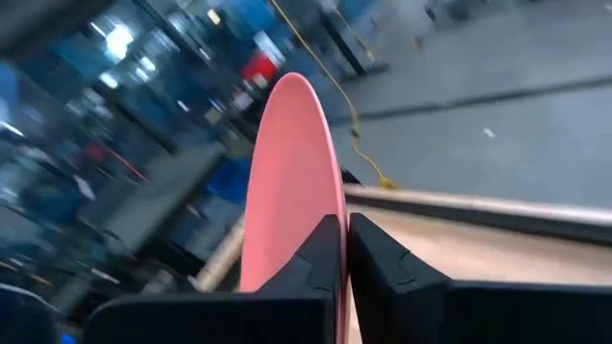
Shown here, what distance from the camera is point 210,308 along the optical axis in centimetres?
3.5

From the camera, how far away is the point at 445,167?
5.476 ft

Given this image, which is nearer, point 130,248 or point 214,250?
point 130,248

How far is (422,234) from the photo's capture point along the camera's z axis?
1.438 ft

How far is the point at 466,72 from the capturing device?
83.87 inches

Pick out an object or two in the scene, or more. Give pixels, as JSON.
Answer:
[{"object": "plate", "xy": [286, 163]}]

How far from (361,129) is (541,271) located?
7.388 ft

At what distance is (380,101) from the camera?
8.655ft

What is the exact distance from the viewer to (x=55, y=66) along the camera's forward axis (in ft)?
9.394

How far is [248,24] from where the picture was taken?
368.1 centimetres

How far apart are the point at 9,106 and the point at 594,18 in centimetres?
268.4

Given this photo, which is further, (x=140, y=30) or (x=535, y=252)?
(x=140, y=30)

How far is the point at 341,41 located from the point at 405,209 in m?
2.952

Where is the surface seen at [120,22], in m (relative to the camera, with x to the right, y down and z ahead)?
(-1.937, -1.506, 3.103)

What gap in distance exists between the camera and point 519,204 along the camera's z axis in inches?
14.34

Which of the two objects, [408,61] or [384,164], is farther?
[408,61]

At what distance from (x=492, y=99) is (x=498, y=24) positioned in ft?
2.911

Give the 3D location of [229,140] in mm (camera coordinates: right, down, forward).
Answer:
(-965, -352, 3593)
